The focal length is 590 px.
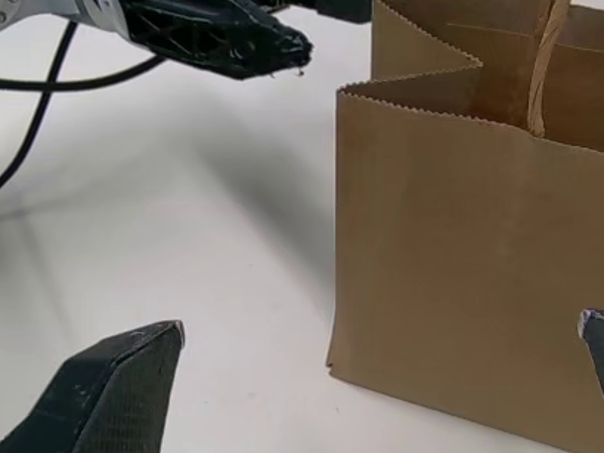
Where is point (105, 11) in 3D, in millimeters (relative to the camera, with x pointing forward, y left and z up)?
(247, 80, 87)

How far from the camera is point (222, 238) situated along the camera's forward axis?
0.328 m

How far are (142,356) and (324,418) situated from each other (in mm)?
185

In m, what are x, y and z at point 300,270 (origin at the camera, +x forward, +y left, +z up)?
(0.308, 0.001, -0.024)

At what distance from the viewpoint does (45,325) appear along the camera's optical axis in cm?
30.1

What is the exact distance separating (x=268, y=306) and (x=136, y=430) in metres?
0.218

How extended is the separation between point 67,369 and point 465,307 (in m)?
0.154

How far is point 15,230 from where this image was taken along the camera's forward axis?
1.123 feet

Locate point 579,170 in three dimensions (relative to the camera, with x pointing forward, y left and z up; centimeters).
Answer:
(15.3, -7.4, 1.5)

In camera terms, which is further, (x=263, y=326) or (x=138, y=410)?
(x=263, y=326)

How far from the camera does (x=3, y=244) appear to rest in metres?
0.336

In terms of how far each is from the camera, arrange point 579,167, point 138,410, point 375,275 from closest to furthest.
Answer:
point 138,410
point 579,167
point 375,275

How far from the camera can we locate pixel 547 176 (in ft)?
0.519

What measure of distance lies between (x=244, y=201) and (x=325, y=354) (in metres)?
0.113

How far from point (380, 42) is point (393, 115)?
0.066 m

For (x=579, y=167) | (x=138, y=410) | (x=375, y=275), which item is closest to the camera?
(x=138, y=410)

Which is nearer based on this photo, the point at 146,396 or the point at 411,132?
the point at 146,396

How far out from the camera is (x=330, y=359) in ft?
0.827

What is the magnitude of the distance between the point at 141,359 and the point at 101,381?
0.011 m

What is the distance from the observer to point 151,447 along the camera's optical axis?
0.276ft

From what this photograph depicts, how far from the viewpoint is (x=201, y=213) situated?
1.120 feet

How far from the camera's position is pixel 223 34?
215mm

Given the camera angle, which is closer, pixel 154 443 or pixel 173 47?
pixel 154 443
